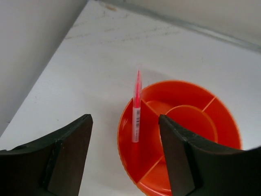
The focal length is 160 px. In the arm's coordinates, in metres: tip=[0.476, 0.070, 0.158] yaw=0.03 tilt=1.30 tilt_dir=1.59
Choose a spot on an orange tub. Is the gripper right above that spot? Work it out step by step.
Orange tub: pixel (191, 122)
Going straight down, the gripper lands at: (124, 129)
Gap right in the image: about 0.076 m
Gap up in the image: about 0.005 m
Image right, in the arm's axes = (cos(yaw), sin(yaw)) = (cos(0.03), sin(0.03)) = (1.000, 0.030)
Image up, in the arm's axes = (-sin(yaw), cos(yaw)) = (-0.030, 1.000)
Move = gap right * image right + gap up * image up = 0.076 * (1.000, 0.030) + 0.005 * (-0.030, 1.000) = (0.076, 0.007) m
New position = tip + move = (0.476, 0.070) + (0.076, 0.007) = (0.552, 0.077) m
Length of the move = sqrt(0.076^2 + 0.007^2) = 0.076 m
Lined up (within 0.02 m)? 0.076 >= 0.02, so no
